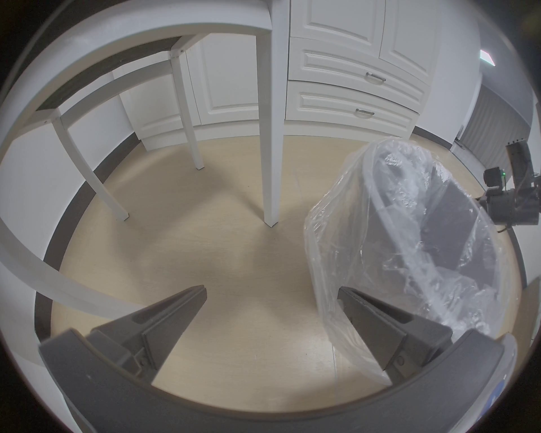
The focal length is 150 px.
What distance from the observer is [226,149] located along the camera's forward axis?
0.59 m

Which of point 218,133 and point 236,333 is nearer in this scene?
point 236,333

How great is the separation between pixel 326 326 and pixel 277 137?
1.074 ft

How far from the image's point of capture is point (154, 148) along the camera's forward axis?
0.65m

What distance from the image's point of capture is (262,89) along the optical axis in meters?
0.14

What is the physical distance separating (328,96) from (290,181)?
1.529 ft

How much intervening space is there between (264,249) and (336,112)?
0.70m

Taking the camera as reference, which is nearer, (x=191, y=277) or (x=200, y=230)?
(x=191, y=277)

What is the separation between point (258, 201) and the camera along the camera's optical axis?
0.40 metres

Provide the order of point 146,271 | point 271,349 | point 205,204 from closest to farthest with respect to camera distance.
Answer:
point 271,349, point 146,271, point 205,204

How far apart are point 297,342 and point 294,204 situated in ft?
1.05

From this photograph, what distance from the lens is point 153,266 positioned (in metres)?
0.28

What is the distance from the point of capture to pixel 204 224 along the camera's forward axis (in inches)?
14.08

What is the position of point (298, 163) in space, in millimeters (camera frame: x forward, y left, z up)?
(523, -104, 200)

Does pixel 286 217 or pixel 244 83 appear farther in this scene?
pixel 244 83

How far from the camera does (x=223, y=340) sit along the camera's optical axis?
208mm

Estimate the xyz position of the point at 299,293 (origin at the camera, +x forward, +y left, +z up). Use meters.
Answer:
(0.262, -0.057, -0.149)

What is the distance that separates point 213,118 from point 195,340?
796mm

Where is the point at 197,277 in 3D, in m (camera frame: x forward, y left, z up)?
(0.278, 0.153, -0.129)

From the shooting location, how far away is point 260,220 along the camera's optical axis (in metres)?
0.36

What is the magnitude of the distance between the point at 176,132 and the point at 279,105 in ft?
2.38

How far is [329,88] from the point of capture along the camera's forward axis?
0.48 meters

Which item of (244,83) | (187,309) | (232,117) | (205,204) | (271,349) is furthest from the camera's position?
(232,117)
